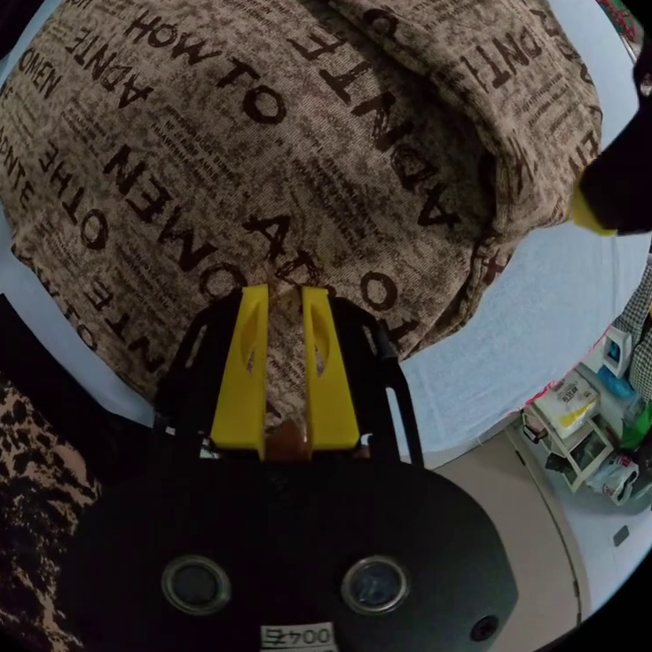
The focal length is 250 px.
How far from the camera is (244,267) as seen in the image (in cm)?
16.4

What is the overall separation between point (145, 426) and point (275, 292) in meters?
0.275

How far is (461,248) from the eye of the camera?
161 mm

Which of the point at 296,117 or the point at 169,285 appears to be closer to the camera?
the point at 296,117

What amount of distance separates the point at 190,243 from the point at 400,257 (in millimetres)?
151

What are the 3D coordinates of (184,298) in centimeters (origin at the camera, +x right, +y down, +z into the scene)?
(-11.0, -2.0, 17.1)

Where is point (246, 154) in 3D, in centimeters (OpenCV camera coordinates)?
(-4.9, -10.9, 12.9)

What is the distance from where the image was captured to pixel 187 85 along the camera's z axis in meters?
0.099

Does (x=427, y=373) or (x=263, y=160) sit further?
(x=427, y=373)

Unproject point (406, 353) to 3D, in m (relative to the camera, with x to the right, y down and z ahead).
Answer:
(0.062, 0.021, 0.186)

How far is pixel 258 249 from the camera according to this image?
0.158 metres

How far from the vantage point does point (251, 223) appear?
150mm

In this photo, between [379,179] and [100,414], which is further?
[100,414]

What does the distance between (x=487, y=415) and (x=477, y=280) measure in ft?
0.611

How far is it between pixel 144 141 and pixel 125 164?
0.024 meters

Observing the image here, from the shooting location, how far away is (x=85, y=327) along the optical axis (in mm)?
177

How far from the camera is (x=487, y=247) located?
153mm

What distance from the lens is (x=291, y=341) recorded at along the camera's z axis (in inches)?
7.60

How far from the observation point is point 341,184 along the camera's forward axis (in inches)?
5.61

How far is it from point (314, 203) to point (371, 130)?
0.062 m

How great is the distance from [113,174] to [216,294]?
13.2 centimetres
